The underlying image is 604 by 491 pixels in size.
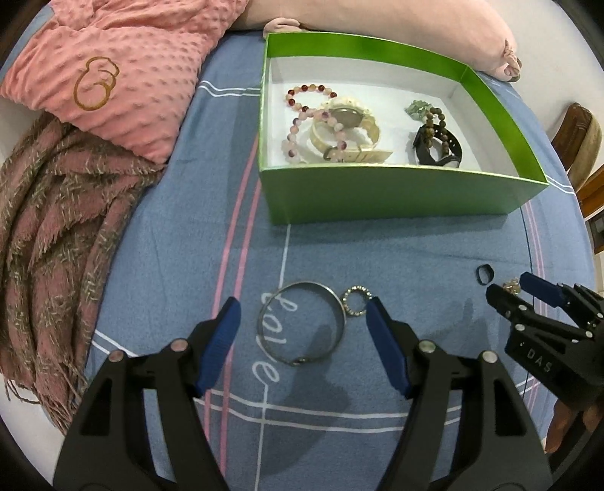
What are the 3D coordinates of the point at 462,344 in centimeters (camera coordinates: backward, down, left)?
(-15.0, 8.9, -13.8)

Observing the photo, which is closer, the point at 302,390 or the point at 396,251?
the point at 302,390

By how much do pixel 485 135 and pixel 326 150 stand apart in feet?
0.73

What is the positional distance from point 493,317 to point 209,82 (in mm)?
420

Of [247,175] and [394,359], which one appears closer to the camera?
[394,359]

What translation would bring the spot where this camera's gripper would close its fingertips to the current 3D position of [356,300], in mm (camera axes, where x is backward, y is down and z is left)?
(-33, 9, -40)

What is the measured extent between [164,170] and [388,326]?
8.90 inches

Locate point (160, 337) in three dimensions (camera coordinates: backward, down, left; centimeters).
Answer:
(-14.8, 7.6, 11.2)

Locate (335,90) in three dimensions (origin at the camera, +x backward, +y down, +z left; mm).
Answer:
(-239, -185, -41)

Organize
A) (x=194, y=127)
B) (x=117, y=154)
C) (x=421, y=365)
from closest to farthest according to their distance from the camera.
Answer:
(x=421, y=365), (x=117, y=154), (x=194, y=127)

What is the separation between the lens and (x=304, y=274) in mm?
169

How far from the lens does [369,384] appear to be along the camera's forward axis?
142mm

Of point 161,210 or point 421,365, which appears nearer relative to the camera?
point 421,365

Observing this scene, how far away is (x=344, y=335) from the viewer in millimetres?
155

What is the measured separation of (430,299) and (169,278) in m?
0.21

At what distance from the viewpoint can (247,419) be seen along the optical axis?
0.13m

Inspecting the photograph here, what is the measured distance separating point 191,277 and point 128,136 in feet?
0.47

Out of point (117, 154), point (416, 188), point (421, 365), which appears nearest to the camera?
point (421, 365)

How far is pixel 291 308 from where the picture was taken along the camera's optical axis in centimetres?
16.1

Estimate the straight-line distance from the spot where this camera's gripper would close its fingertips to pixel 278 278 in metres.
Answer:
0.04

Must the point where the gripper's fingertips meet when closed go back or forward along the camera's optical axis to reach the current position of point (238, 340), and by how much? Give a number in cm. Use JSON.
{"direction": "forward", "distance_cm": 2.1}

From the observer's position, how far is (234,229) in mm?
179

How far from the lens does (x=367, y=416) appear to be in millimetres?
133

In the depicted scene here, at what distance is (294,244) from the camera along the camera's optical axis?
0.579ft

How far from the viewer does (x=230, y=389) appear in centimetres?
13.8

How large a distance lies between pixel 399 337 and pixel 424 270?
0.11m

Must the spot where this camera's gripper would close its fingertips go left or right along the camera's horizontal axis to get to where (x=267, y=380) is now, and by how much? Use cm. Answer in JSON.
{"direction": "left", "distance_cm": 2.4}
